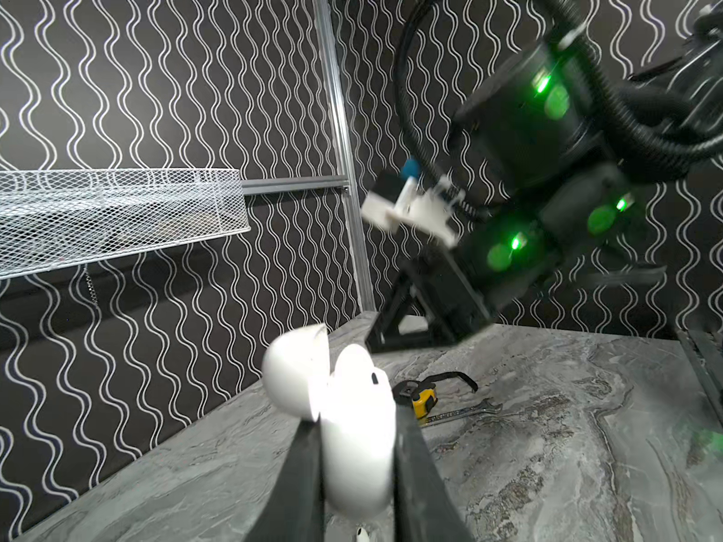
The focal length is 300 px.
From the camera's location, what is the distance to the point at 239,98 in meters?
0.689

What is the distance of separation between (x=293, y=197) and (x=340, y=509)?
0.806 meters

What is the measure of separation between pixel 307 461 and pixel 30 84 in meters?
0.663

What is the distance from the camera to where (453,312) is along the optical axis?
205mm

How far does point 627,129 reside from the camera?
16.4cm

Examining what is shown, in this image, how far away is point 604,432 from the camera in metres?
0.395

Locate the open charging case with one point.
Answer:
(359,469)

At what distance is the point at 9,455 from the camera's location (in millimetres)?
425

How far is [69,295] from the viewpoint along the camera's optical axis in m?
0.470

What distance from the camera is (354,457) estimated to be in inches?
2.90

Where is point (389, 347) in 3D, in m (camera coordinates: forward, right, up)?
(0.254, 0.023, -0.058)

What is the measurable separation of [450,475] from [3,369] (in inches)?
23.67

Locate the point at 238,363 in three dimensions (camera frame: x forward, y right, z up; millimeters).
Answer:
(685, -273, -189)

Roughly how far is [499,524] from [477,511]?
0.072 ft

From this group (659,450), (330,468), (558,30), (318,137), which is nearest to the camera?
(330,468)

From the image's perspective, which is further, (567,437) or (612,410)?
(612,410)

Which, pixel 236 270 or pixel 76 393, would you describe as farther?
pixel 236 270

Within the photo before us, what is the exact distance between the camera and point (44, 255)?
1.137 ft
